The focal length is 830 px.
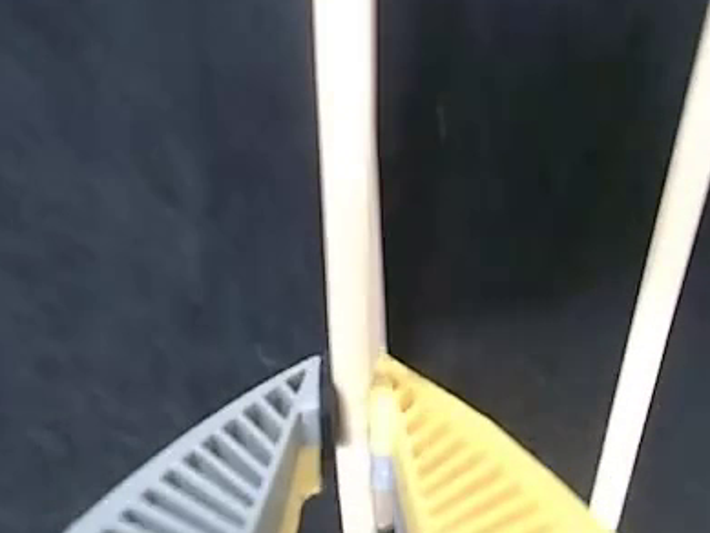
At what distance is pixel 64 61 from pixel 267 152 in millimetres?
29

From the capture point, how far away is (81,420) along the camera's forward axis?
14.2 centimetres

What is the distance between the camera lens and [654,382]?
14.1 centimetres

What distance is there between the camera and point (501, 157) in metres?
0.119

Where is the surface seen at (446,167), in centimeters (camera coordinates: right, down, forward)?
(1.3, -1.4, 11.9)

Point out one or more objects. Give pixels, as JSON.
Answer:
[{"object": "single wooden chopstick", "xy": [342, 103]}]

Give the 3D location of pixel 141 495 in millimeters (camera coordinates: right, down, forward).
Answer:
(-25, 27, 98)

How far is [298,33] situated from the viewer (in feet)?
0.357

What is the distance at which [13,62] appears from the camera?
0.110 metres

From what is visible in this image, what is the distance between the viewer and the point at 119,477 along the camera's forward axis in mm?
149

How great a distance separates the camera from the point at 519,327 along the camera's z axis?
0.135 meters

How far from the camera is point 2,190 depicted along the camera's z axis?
0.120m

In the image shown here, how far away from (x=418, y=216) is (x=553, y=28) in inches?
1.28

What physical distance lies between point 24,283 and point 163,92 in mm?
39

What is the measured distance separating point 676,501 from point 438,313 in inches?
2.52

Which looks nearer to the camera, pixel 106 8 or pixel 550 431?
pixel 106 8
